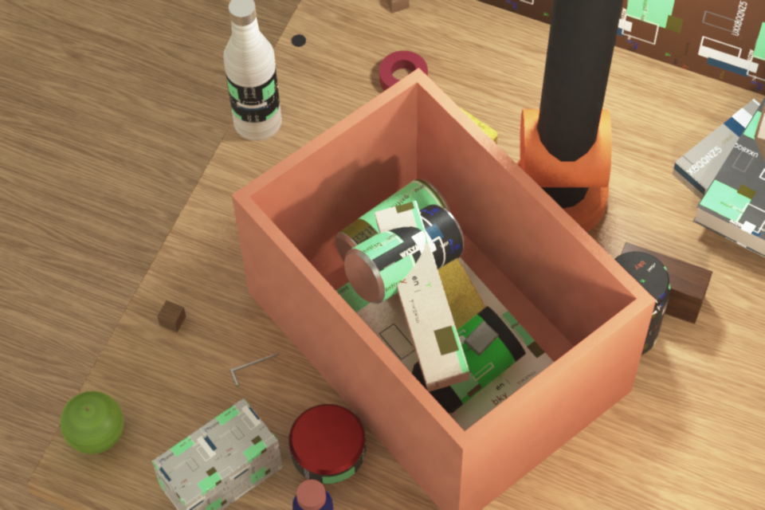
**Estimate the true distance between the block at (171, 315) and the hex key at (249, 364).**
Just about 0.11m.

**Now find how far the can at (327, 443) is from point (472, 136).**
Roughly 0.37m.

**Find the depth of the can at (327, 443).**
It's roughly 1.89m from the lens.

**Please report the distance between the lens and the block at (171, 315).**
1.98m.

**which of point (604, 106) and point (472, 136) does the camera see from farther away**
I'd go with point (604, 106).

**What's the range from the camera to the hex key at (249, 364)?**
Its depth is about 1.97m.

**Give me the range from the camera to point (132, 433).**
Maybe 1.94m.

**Which has the larger depth value, point (96, 254) or point (311, 483)?**
The more distant is point (96, 254).

